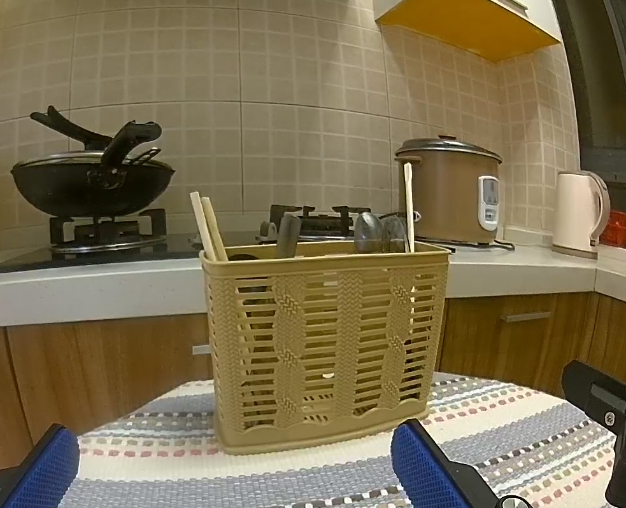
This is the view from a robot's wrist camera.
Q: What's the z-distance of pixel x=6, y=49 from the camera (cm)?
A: 73.1 centimeters
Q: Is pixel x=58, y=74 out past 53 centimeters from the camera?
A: yes
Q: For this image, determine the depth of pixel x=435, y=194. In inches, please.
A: 34.6 inches
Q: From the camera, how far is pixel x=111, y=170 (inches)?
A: 20.9 inches
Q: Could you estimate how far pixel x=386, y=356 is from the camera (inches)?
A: 11.5 inches
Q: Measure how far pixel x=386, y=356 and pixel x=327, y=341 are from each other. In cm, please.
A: 5.4 centimeters
